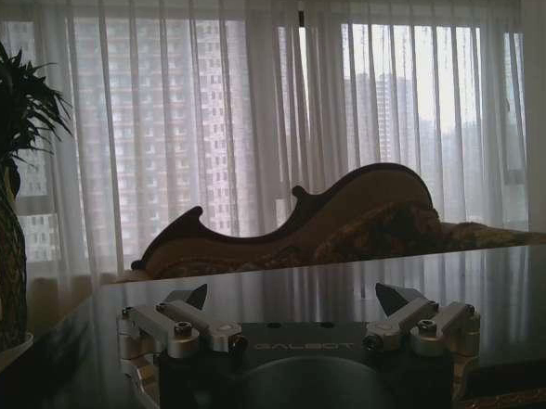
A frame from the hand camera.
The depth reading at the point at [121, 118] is 2.36m.
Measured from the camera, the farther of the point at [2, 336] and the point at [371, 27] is the point at [371, 27].
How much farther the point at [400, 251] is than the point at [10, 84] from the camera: 0.34m.
